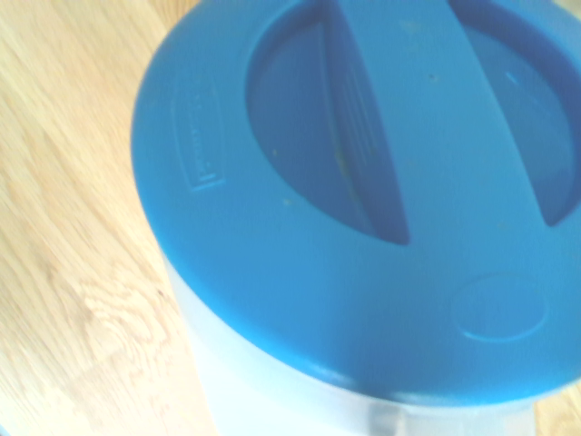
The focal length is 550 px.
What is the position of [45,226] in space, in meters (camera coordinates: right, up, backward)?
(-0.150, -0.008, -0.339)

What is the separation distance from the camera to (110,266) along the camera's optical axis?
1.123ft

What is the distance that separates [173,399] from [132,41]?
230 mm

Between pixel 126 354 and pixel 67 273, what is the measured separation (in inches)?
2.48

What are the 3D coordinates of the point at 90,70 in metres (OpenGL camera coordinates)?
(-0.124, 0.088, -0.341)

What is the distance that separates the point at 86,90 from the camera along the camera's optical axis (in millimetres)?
341

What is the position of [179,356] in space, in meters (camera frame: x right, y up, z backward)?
(-0.073, -0.093, -0.358)

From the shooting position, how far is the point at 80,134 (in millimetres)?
342

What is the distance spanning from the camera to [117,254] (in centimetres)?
34.2

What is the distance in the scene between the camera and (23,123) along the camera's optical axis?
33.8 centimetres

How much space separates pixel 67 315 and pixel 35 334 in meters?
0.023

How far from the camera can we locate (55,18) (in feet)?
1.102

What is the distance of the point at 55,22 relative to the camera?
0.336m

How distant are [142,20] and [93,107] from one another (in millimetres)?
62

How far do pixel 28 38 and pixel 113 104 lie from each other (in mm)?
62

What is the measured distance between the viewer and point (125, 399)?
35.8 centimetres

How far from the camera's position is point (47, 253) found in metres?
0.339

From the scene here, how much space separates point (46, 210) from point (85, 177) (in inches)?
1.20
